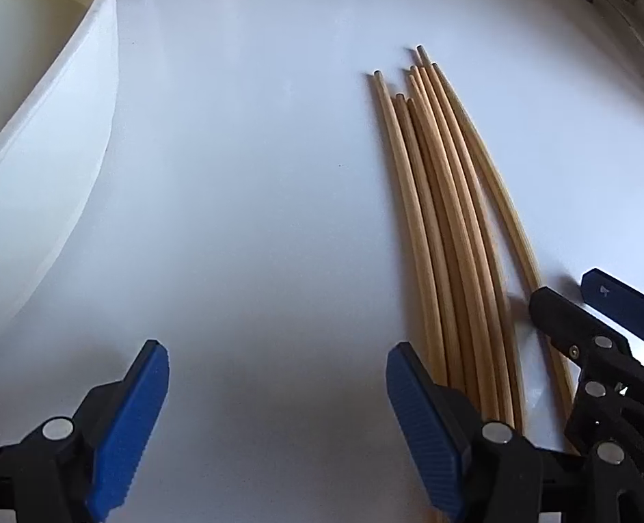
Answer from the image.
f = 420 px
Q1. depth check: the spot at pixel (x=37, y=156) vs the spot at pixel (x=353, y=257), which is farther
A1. The spot at pixel (x=353, y=257).

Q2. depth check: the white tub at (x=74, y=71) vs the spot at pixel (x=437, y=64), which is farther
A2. The spot at pixel (x=437, y=64).

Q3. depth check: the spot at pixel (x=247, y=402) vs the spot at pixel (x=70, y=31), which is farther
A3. The spot at pixel (x=70, y=31).

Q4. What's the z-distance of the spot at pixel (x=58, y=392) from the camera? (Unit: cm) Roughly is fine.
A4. Approximately 13 cm.

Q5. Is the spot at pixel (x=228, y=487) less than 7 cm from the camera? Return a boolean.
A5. False

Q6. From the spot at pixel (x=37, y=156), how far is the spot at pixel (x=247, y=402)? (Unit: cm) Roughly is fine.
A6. Approximately 10 cm.

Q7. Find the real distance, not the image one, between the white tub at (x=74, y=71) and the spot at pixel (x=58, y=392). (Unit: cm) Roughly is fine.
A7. Approximately 11 cm.

